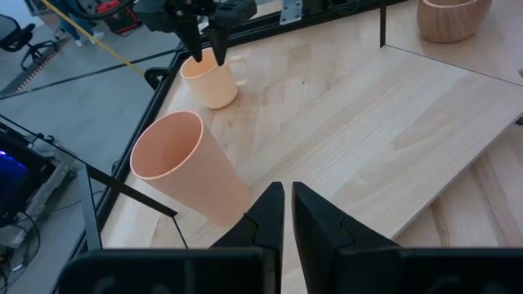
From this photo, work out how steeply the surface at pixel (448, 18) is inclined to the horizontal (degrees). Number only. 89
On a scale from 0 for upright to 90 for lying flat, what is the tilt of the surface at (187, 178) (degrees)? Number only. 1
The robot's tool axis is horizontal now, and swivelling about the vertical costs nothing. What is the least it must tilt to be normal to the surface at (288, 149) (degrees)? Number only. 90
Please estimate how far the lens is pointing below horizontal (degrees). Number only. 47
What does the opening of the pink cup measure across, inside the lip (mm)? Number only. 68
